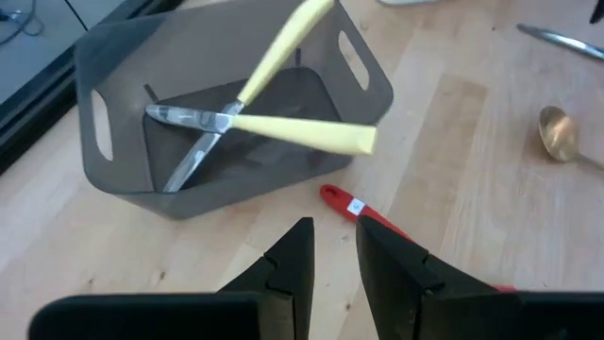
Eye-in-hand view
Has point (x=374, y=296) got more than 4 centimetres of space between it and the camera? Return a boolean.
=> True
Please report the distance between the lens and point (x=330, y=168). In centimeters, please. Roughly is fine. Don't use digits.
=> Twenty-six centimetres
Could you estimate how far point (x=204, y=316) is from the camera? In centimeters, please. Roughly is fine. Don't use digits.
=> Four centimetres
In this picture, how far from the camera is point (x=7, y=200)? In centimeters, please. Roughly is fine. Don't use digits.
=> Twenty-four centimetres
